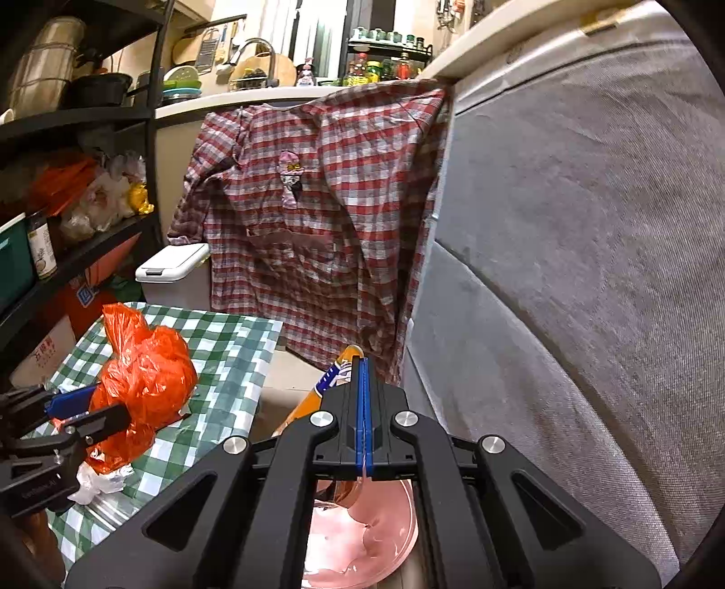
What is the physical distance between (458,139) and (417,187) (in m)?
0.138

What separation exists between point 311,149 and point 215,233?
0.428 metres

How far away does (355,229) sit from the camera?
21.35 inches

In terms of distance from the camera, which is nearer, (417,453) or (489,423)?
(417,453)

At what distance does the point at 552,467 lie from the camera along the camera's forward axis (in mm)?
123

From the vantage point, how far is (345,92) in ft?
1.502

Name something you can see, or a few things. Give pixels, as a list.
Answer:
- orange snack wrapper [329,381]

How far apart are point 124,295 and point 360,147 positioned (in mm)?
910

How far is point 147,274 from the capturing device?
0.618 meters

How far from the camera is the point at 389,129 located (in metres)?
0.429

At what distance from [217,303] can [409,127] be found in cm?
78.9

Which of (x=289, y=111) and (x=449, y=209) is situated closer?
(x=449, y=209)

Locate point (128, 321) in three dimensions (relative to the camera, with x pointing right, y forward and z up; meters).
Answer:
(-0.174, 0.152, -0.018)

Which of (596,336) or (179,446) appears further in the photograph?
(179,446)

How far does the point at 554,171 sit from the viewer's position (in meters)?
0.146

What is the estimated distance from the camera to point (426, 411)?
0.376m

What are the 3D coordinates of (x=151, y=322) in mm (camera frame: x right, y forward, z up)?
(-462, 481, -55)

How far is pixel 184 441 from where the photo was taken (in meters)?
0.283
